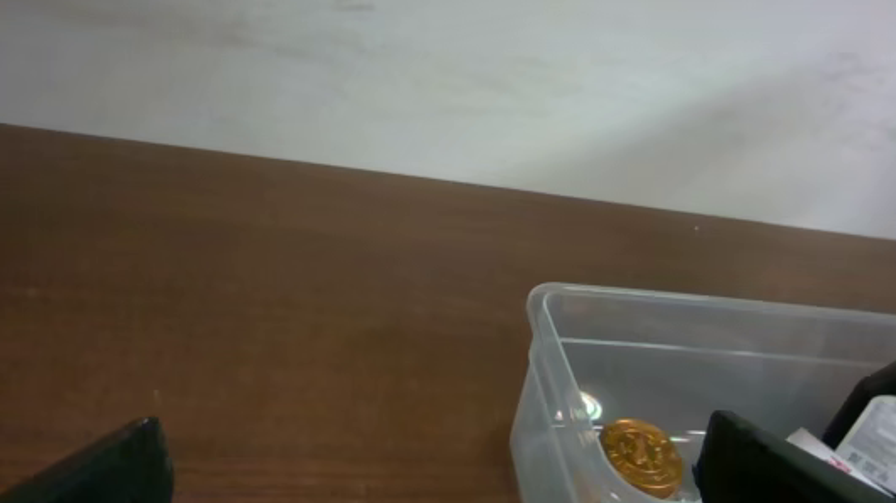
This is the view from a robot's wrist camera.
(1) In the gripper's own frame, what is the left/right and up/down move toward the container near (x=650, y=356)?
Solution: The sideways and vertical offset from the gripper's axis to the container near (x=650, y=356) is 11.6 centimeters to the right and 11.4 centimeters down.
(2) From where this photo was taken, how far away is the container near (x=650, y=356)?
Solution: In this image, the depth of the container near (x=650, y=356) is roughly 30.2 centimeters.
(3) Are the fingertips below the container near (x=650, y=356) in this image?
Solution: Yes.
